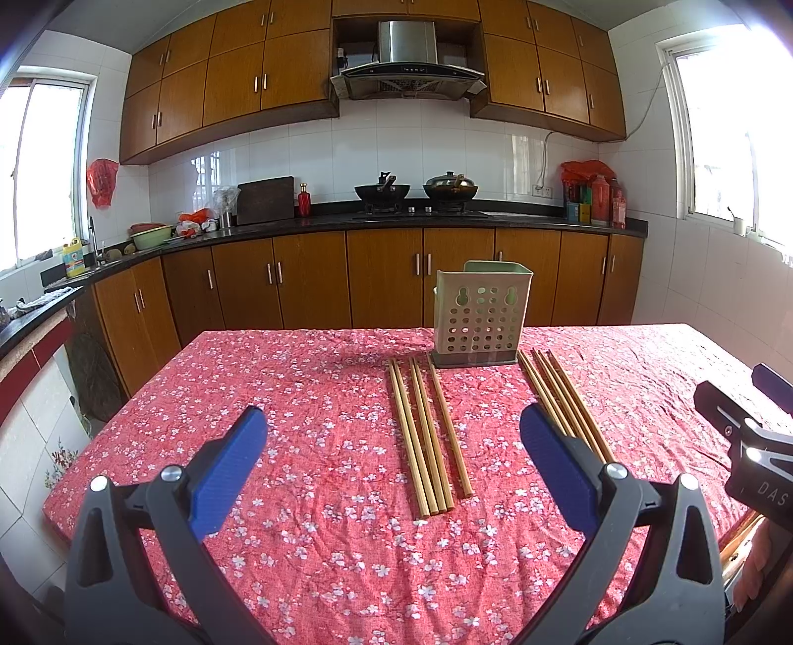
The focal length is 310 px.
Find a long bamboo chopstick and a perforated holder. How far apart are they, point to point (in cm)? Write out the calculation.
Long bamboo chopstick: pixel (397, 390), depth ≈ 37.7 cm
Perforated holder: pixel (480, 301), depth ≈ 39.7 cm
Gap across the image ≈ 15.9 cm
Depth gap = 39.7 - 37.7 = 2.0 cm
Distance = √(gap across the image² + depth gap²) = √(15.9² + 2.0²) = 16.0 cm
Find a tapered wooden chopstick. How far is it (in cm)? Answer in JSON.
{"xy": [439, 393], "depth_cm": 37.3}
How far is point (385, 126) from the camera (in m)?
1.700
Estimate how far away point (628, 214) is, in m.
1.612
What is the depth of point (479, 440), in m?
0.296
